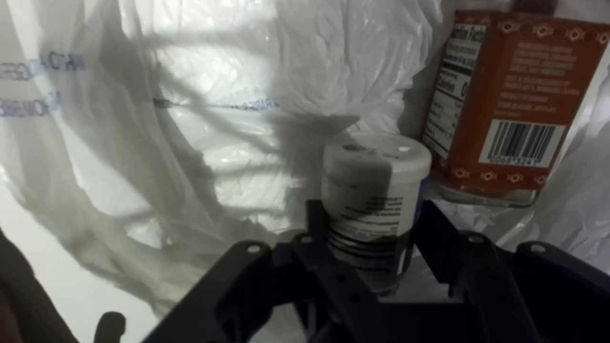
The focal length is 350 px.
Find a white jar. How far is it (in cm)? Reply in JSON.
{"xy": [375, 162], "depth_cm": 13.4}
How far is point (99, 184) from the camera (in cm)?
12.9
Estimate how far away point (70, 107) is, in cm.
11.7
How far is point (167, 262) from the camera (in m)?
0.144
